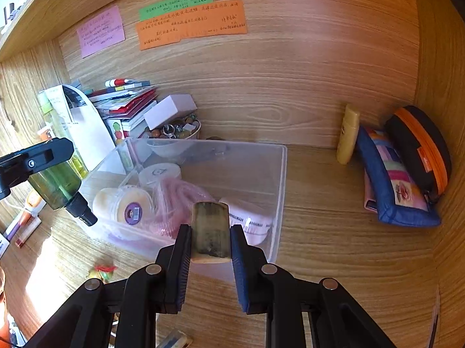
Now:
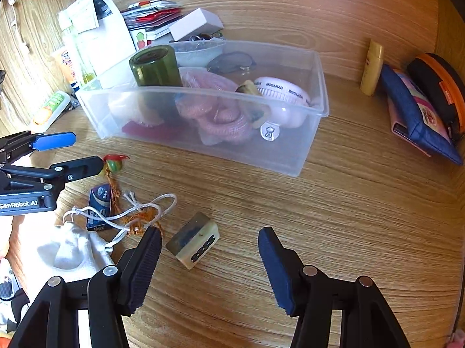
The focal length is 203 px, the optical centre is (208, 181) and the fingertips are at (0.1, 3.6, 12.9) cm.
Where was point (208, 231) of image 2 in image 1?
[181, 343]
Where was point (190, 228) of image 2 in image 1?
[169, 339]
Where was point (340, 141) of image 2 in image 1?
[306, 238]
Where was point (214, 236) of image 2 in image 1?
[187, 343]
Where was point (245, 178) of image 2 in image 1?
[213, 291]
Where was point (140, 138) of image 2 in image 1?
[124, 247]
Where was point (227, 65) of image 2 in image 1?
[202, 151]
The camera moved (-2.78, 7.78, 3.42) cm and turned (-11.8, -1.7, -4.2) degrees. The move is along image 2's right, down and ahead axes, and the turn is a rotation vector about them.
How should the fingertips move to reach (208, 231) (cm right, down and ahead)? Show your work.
Same point in image 1: (181, 343)
Lens distortion: too large to triangulate
Depth ≈ 12.7 cm
Right of the camera = (x − centre x) × depth ÷ focal length = (208 − 208) × 12.7 ÷ 203 = 0.0 cm
Down from the camera = (y − centre y) × depth ÷ focal length = (231 − 181) × 12.7 ÷ 203 = 3.1 cm
From the fingertips = (right, down, depth) − fingertips = (0.0, 3.1, 12.7) − (0.1, 3.6, 12.9) = (-0.1, -0.5, -0.2) cm
Between the fingers? yes
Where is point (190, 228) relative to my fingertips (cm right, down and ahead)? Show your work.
Same point in image 1: (169, 339)
Lens distortion: too large to triangulate
Depth ≈ 13.0 cm
Right of the camera = (x − centre x) × depth ÷ focal length = (190 − 208) × 13.0 ÷ 203 = -1.2 cm
Down from the camera = (y − centre y) × depth ÷ focal length = (228 − 181) × 13.0 ÷ 203 = 3.0 cm
From the fingertips = (right, down, depth) − fingertips = (-1.2, 3.0, 13.0) − (0.1, 3.6, 12.9) = (-1.3, -0.6, 0.1) cm
Between the fingers? yes
